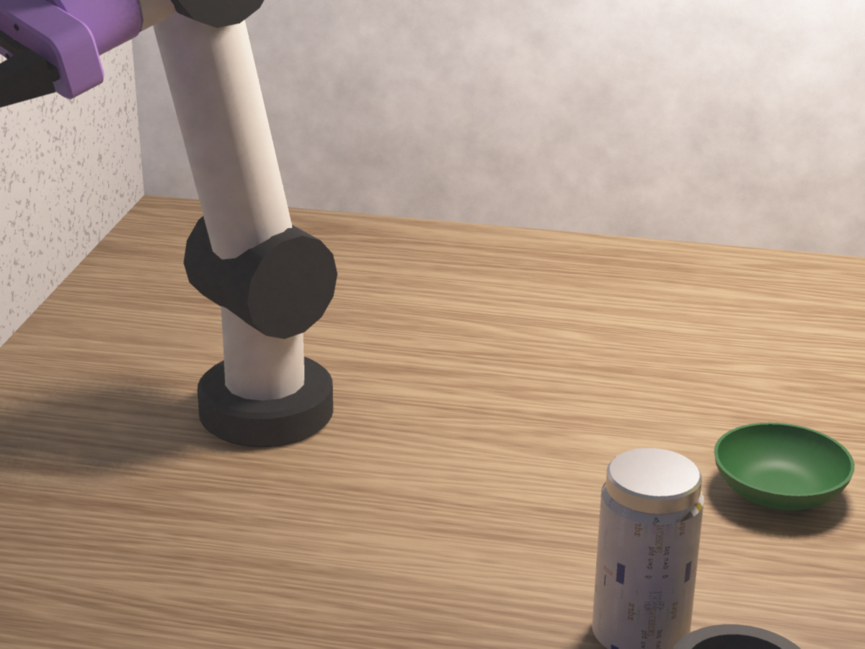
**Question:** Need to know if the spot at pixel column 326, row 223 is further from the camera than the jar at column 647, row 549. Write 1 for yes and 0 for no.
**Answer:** 1

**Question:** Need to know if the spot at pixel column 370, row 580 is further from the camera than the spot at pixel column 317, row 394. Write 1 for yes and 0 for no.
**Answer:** 0

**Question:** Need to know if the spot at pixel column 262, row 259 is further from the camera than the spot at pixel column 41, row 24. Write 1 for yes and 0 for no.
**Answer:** 1

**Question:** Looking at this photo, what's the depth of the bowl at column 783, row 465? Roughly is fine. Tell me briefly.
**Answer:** 4 feet from the camera.

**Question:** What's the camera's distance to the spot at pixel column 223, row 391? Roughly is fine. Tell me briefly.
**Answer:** Roughly 5 feet from the viewpoint.

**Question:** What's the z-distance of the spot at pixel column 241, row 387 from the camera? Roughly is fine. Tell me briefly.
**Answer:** 5 feet.

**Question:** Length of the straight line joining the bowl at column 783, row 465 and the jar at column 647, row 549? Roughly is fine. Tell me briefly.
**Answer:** Just about 1 foot.

